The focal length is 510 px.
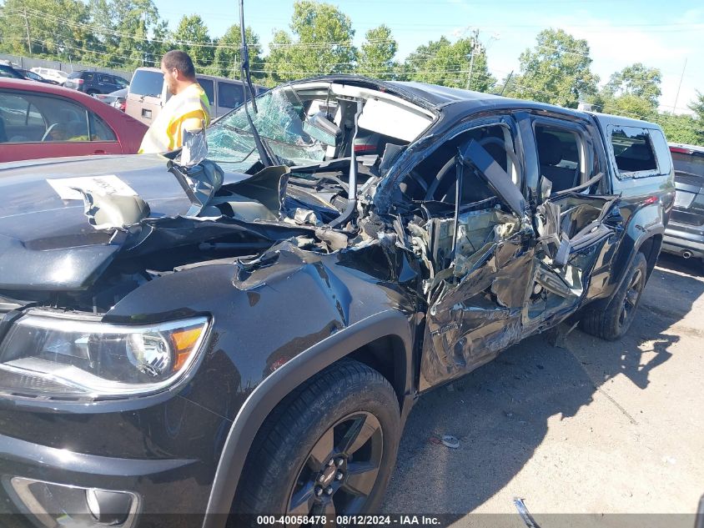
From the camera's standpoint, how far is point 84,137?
490 centimetres

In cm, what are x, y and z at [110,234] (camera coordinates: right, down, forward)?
(-85, -10, 180)

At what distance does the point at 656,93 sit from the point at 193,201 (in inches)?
3650

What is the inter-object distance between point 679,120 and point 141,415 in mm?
48297

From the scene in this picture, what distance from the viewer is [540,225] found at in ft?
10.0

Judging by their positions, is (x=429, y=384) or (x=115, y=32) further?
(x=115, y=32)

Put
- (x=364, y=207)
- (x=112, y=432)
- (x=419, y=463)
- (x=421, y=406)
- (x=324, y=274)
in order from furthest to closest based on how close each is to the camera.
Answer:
(x=421, y=406) > (x=419, y=463) > (x=364, y=207) > (x=324, y=274) > (x=112, y=432)

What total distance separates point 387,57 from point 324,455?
174 feet

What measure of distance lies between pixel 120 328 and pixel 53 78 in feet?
107

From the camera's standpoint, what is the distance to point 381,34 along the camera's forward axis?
52154 millimetres

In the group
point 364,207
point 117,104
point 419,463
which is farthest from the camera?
point 117,104

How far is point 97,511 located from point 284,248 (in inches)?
39.8

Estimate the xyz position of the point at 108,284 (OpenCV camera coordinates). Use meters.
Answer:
(-0.81, 0.07, 1.70)

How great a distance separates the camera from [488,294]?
2785mm

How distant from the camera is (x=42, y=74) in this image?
30594mm

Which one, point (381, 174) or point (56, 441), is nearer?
point (56, 441)

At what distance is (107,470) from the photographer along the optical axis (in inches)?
55.7

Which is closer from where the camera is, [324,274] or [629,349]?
[324,274]

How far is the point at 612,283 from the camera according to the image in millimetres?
4330

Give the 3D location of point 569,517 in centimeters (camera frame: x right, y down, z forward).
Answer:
(114, 133, 267)

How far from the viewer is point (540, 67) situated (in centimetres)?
6767

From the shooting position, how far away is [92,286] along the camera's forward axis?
163 centimetres

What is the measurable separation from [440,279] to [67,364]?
1497 millimetres
